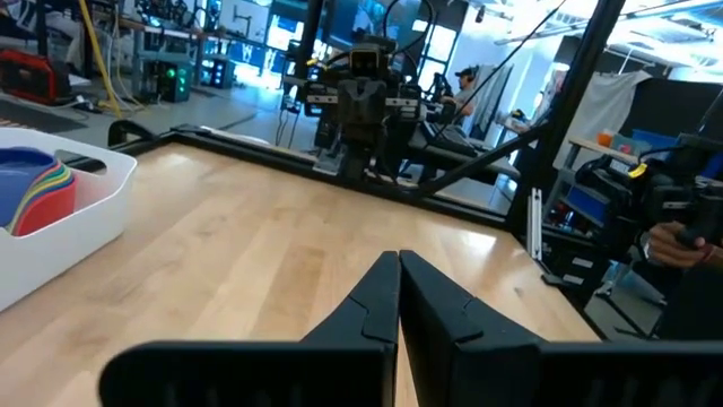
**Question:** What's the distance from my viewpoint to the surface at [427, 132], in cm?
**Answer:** 108.5cm

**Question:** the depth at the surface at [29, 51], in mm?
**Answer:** 3345mm

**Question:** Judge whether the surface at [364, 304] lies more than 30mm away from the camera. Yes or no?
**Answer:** yes

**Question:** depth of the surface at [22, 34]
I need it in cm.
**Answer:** 328.8cm

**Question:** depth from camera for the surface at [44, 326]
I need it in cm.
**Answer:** 26.9cm

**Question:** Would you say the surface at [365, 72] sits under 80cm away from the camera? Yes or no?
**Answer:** yes

